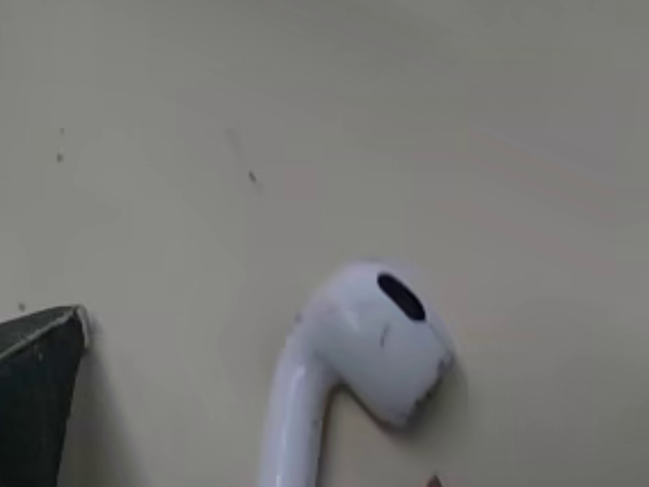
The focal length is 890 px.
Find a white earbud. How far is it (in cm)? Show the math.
Pixel: (364, 334)
Edge pixels: (261, 467), (417, 297)
Size in pixels = sqrt((417 - 261)^2 + (467 - 297)^2) = 231 px
True size ≈ 2.6 cm
Distance from the camera = focal length * true size / size in pixels = 890 * 2.6 / 231 = 10.0 cm
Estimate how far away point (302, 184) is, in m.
0.113
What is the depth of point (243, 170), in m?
0.114
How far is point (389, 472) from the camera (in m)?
0.097
